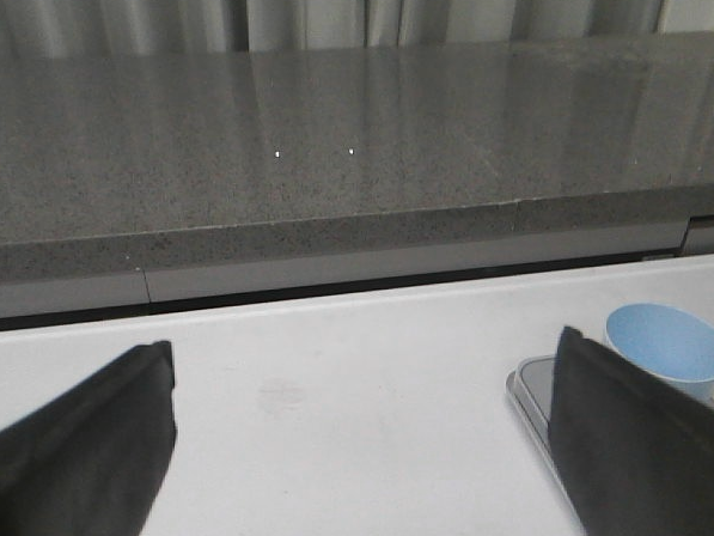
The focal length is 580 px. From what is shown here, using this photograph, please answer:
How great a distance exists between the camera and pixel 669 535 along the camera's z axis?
0.077 m

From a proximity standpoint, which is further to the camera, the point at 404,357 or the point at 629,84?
the point at 629,84

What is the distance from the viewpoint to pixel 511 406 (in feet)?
1.615

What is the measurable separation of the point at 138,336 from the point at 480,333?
1.072 ft

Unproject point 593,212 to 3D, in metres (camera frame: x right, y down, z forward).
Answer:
(0.248, -0.058, 0.614)

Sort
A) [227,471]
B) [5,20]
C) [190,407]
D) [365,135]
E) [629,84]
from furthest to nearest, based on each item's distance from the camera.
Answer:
1. [5,20]
2. [629,84]
3. [365,135]
4. [190,407]
5. [227,471]

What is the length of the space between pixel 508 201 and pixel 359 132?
0.801 ft

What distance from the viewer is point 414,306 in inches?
23.72

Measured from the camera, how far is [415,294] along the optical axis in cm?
62.0

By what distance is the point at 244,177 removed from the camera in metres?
0.635

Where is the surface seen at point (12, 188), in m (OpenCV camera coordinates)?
(-0.356, -0.083, 0.611)

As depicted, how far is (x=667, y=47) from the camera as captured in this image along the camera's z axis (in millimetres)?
1088

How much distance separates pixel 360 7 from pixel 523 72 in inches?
12.80

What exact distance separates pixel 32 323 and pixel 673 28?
49.43 inches

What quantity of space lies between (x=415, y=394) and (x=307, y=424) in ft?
0.309

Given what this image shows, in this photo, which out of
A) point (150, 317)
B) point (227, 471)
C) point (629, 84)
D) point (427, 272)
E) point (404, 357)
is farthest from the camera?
point (629, 84)

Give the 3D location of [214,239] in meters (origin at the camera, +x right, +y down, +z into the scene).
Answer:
(-0.134, -0.027, 0.554)

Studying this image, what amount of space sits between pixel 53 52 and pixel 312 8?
0.460m

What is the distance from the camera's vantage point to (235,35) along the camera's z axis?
1066 mm

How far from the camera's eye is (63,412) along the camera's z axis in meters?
0.078

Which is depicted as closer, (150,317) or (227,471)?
(227,471)

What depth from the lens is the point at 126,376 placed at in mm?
91
